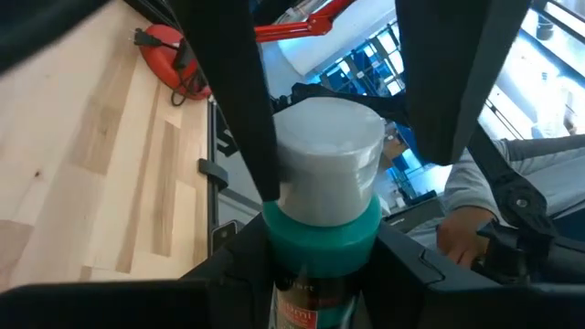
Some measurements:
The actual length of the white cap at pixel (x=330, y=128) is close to 3.4 cm.
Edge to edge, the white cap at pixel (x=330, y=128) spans 2.3 cm.
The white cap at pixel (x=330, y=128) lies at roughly 7.1 cm from the camera.
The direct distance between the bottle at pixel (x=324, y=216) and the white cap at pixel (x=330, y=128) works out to 2.2 cm.
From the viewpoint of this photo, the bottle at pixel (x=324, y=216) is 7.5 cm away.
